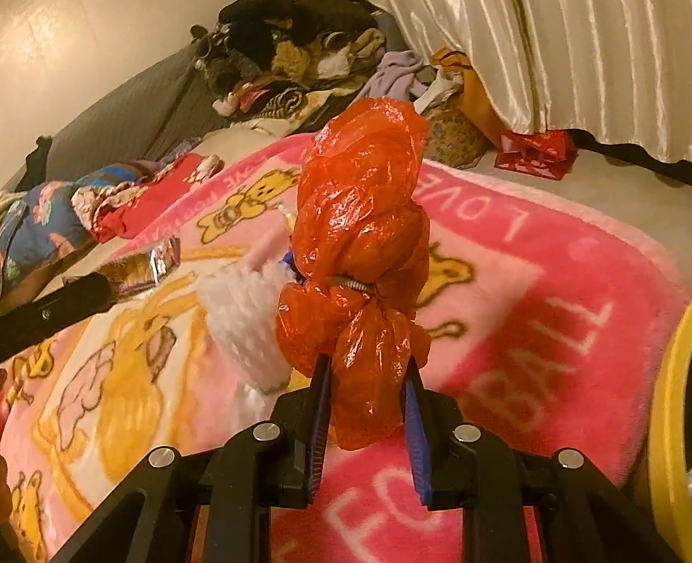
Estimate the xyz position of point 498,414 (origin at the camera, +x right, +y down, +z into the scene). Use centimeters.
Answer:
(9.2, 8.1, 18.6)

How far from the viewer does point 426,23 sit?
1338 millimetres

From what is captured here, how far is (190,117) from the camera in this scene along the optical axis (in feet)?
5.811

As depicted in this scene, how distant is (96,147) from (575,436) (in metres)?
2.311

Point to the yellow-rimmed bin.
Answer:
(668,390)

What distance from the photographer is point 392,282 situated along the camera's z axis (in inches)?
4.57

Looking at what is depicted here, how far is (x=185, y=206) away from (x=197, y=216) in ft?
0.272

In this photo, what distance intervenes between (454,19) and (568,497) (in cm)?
154.0

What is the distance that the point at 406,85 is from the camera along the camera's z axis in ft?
4.122

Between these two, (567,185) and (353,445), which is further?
(567,185)

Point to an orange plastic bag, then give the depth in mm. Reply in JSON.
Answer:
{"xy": [362, 243], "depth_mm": 111}

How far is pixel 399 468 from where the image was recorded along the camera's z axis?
18.1 centimetres

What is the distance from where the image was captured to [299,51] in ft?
4.499

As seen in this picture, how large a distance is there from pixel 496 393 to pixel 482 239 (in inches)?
6.11

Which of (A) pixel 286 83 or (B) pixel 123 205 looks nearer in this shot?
(B) pixel 123 205

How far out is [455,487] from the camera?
0.062 metres

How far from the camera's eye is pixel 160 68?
1.619 metres

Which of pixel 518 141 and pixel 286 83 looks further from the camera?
pixel 286 83

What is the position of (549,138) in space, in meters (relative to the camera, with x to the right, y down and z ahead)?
(0.814, -0.585, 1.140)
